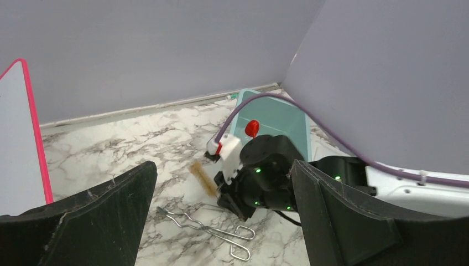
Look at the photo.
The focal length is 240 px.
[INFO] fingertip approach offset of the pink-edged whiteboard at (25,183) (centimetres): 7.0
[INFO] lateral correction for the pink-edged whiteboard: left
